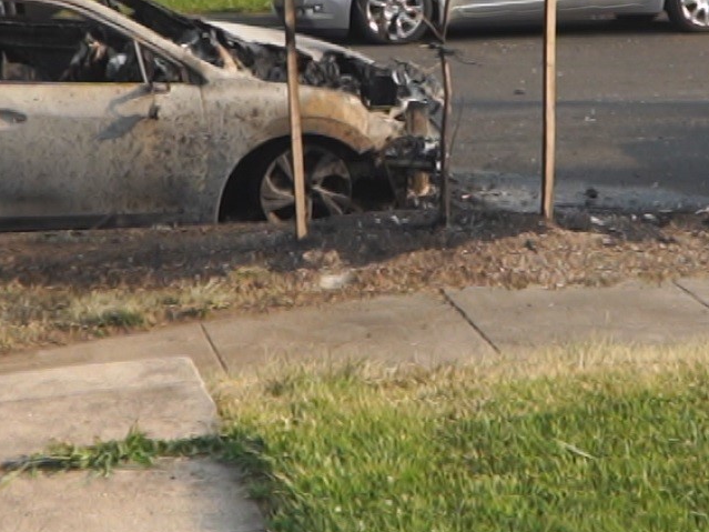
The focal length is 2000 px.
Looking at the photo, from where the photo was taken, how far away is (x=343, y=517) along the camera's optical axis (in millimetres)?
5837

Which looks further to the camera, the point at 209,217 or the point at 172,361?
the point at 209,217

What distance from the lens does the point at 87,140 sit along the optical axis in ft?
33.4

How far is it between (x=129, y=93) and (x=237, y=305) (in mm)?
1610

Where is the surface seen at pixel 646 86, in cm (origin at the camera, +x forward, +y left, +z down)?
(1561, -230, -141)

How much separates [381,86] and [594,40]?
24.6 ft

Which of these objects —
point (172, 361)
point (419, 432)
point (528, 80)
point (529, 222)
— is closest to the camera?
point (419, 432)

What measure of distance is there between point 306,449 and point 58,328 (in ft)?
8.93

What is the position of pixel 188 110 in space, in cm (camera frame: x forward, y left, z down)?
(1029, 85, -80)

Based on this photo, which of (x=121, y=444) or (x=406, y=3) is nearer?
(x=121, y=444)

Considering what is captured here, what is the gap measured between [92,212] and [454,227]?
186 cm

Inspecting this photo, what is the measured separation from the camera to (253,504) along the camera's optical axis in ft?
20.4

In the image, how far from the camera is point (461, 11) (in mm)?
17797

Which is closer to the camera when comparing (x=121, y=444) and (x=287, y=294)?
(x=121, y=444)

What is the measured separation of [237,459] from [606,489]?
130cm

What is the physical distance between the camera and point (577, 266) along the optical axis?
9673mm

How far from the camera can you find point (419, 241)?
9910mm

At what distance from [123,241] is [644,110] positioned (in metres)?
5.55

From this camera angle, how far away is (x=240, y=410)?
716 cm

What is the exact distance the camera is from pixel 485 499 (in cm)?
595

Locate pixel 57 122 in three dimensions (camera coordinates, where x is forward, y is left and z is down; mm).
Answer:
(10112, 1488, -720)

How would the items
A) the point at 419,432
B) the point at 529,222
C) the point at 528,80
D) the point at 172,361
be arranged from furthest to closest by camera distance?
the point at 528,80 → the point at 529,222 → the point at 172,361 → the point at 419,432

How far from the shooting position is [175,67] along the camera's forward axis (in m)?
10.3
